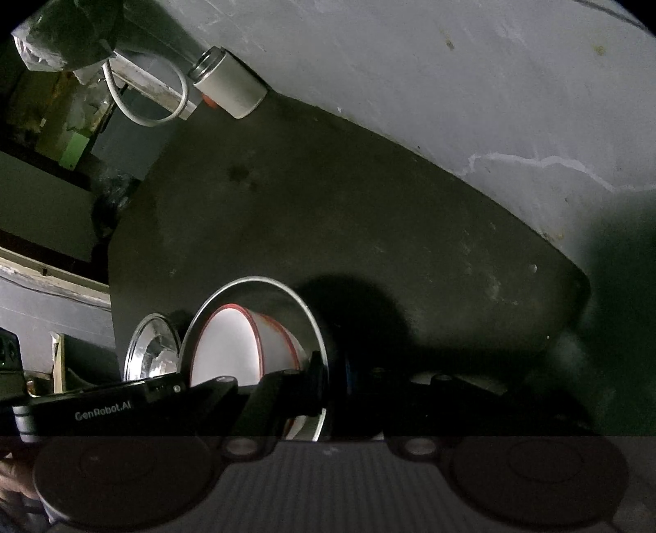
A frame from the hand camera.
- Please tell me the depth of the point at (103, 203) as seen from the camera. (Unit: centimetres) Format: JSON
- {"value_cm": 141.5}
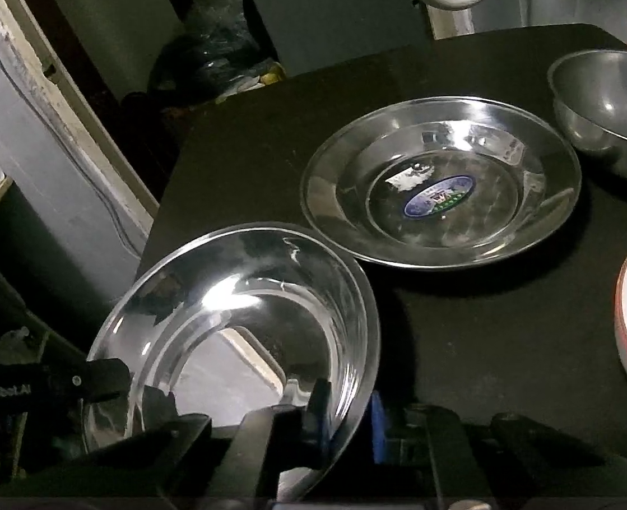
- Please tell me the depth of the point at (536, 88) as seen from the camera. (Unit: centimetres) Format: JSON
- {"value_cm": 28.5}
